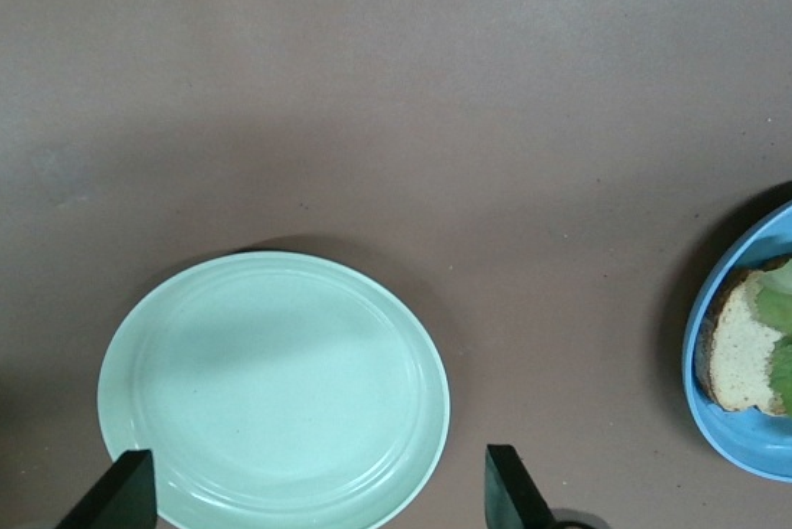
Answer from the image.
Q: Sideways distance, fingertips to the blue plate at (752, 433), in meters? Use signs: + is right.
A: +0.262
Q: How much distance separates the camera from the blue plate at (752, 433), in meters?
A: 0.354
